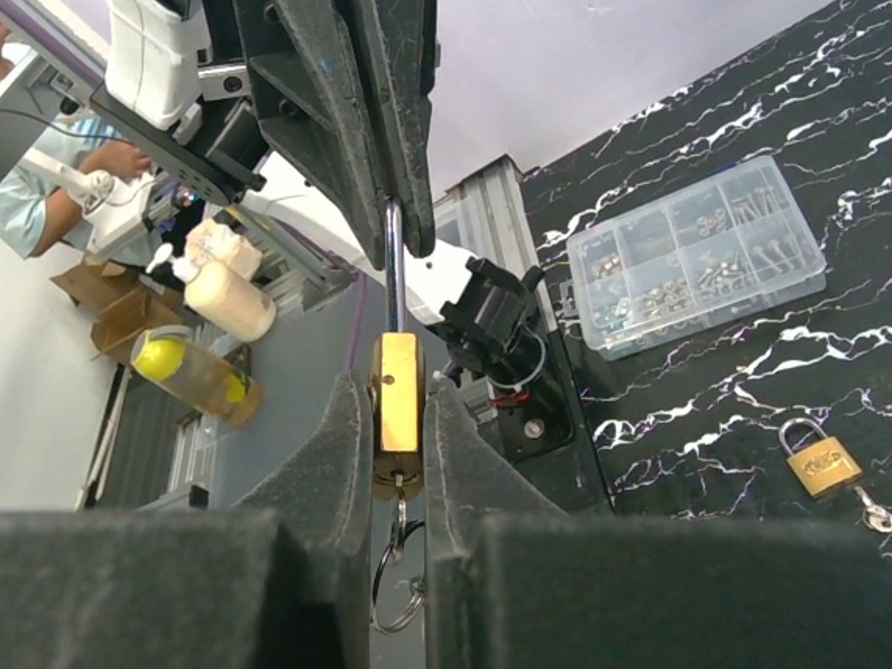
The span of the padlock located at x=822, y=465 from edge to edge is 4 centimetres.
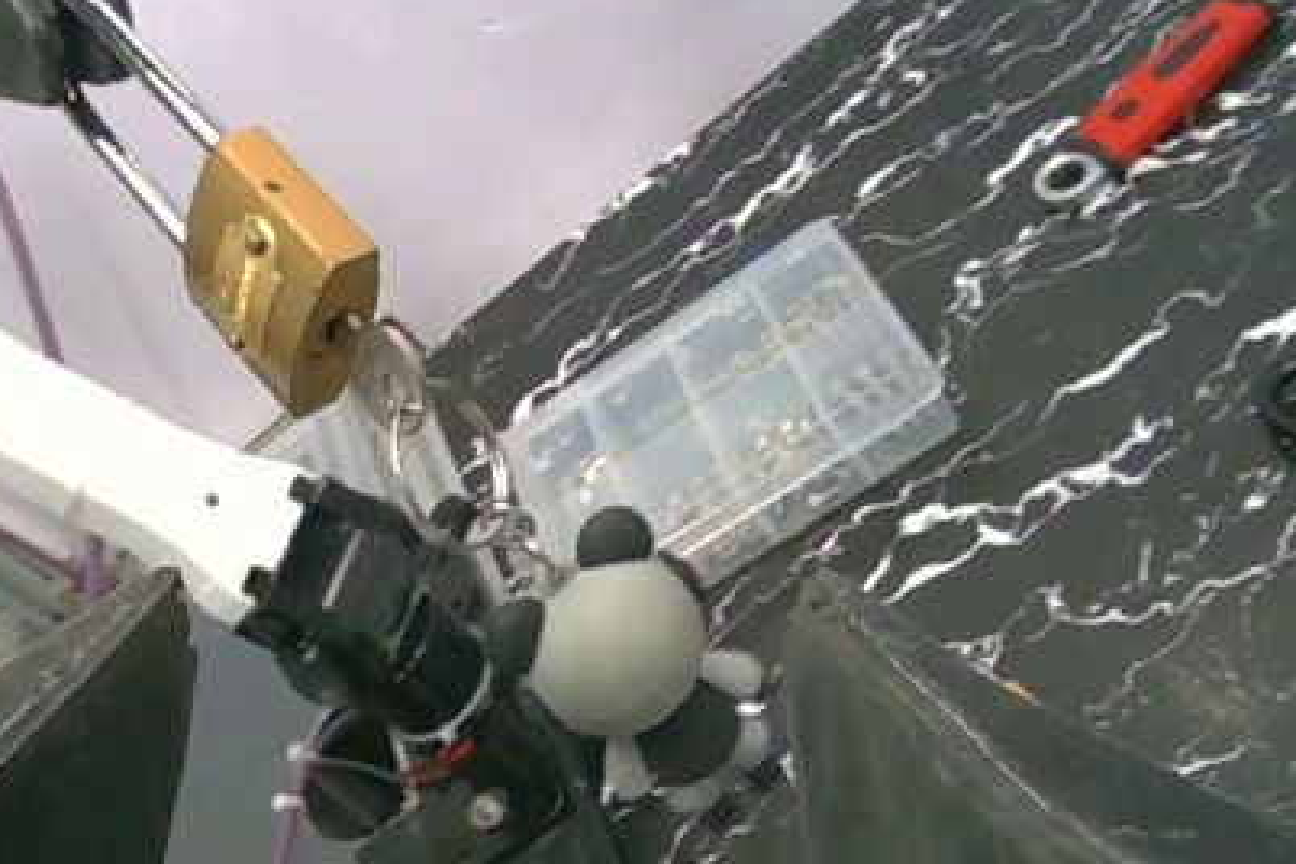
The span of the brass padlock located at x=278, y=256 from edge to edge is 3 centimetres.
